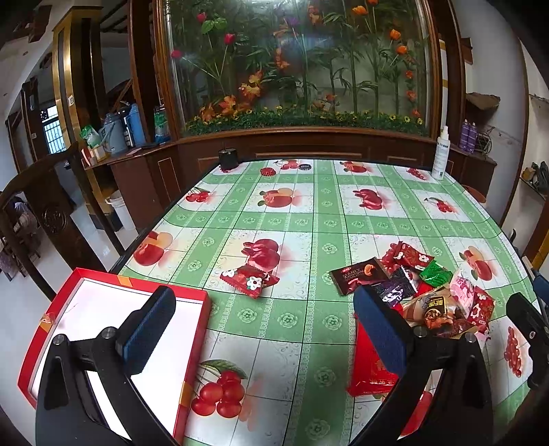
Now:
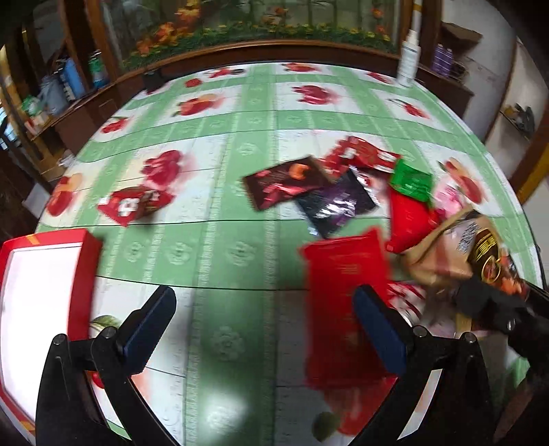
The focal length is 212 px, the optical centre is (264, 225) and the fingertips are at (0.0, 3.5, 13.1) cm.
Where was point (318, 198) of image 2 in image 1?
[381, 289]
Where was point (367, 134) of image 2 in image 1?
[410, 237]
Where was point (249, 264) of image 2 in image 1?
[339, 329]
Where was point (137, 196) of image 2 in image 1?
[259, 276]
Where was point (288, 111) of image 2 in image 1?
[353, 216]
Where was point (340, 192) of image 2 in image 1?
[394, 284]
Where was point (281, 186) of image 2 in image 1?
[357, 279]
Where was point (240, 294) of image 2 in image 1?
[333, 347]
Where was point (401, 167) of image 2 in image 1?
[432, 266]
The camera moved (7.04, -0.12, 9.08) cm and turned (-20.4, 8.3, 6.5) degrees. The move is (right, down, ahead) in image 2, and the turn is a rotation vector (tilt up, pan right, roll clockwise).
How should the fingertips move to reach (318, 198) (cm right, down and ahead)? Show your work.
Match in image 1: (381, 289)
Lens distortion: too large to triangulate
Estimated depth ≈ 16.9 cm
Right of the camera ≈ 4.5 cm
Down from the camera ≈ -2.2 cm
Offset = (right, down, depth) - fingertips = (4.5, -2.2, 16.9) - (0.0, 3.5, 13.1) = (4.5, -5.7, 3.8) cm
Between the fingers? no
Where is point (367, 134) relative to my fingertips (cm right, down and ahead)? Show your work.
Match in image 1: (410, 237)
Lens distortion: too large to triangulate
Estimated depth ≈ 23.9 cm
Right of the camera ≈ 13.7 cm
Down from the camera ≈ -12.0 cm
Offset = (right, down, depth) - fingertips = (13.7, -12.0, 23.9) - (0.0, 3.5, 13.1) = (13.7, -15.5, 10.8) cm
Between the fingers? no
